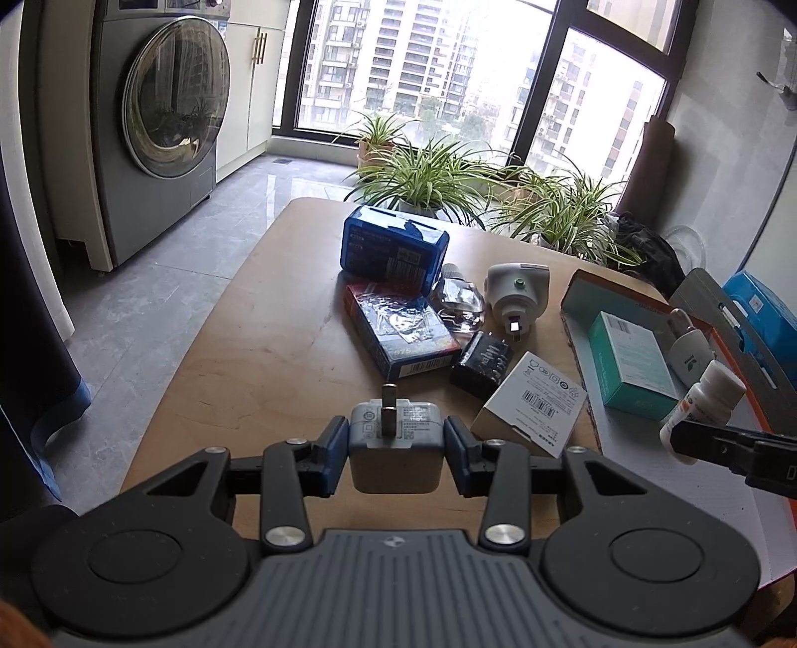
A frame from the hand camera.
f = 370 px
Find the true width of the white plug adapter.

From the image, the width of the white plug adapter is estimated at 34 mm.

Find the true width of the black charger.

From the image, the width of the black charger is estimated at 34 mm.

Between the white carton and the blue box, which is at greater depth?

Given the white carton and the blue box, the farther one from the lens is the blue box.

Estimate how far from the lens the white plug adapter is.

The camera sees the white plug adapter at a depth of 129 mm.

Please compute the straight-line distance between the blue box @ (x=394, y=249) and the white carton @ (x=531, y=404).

The distance separating the blue box and the white carton is roughly 165 mm.

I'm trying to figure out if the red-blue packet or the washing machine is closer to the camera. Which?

Between the red-blue packet and the washing machine, the one that comes first in depth is the red-blue packet.

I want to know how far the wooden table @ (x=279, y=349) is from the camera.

The depth of the wooden table is 248 mm.

